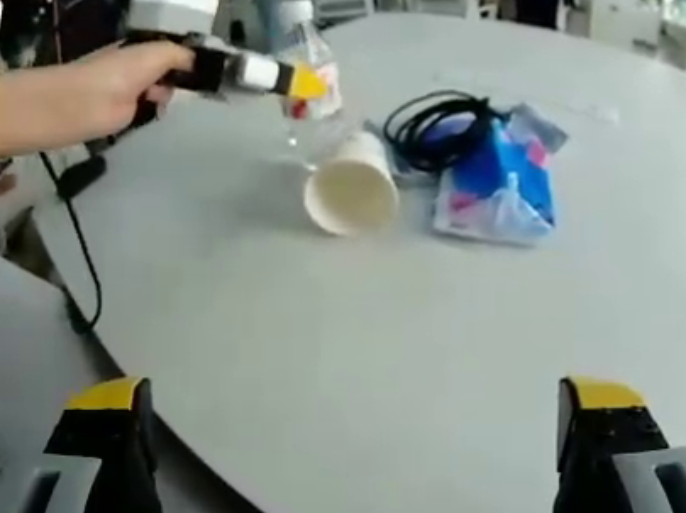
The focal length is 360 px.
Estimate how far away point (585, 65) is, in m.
0.58
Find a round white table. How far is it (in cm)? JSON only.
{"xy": [615, 336], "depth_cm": 19.1}
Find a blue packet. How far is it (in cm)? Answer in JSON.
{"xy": [493, 188], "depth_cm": 25.8}
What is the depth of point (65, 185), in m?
0.41
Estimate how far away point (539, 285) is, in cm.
23.4
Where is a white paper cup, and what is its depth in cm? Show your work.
Position in the image: (346, 187)
Edge pixels: (324, 161), (390, 219)
Size in pixels = √((390 - 324)² + (219 - 161)²) = 88 px
Real size ≈ 7.1 cm
Depth = focal length · real size / size in pixels = 360 · 7.1 / 88 = 29.0 cm
